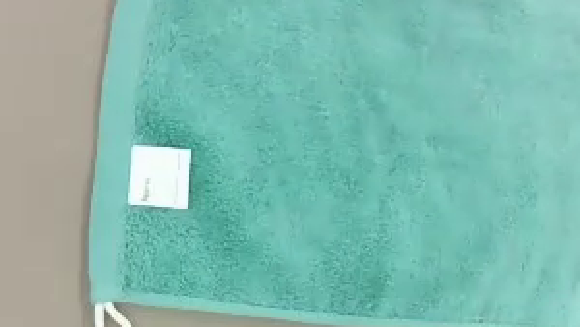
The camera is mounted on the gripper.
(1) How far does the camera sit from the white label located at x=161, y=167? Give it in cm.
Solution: It's 36.1 cm away.
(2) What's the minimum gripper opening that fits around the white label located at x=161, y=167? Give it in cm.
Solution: Roughly 3.0 cm.
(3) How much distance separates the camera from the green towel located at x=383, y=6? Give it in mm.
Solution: 376 mm, roughly.
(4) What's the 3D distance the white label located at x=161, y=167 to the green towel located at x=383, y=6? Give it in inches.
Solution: 6.1 in or so.
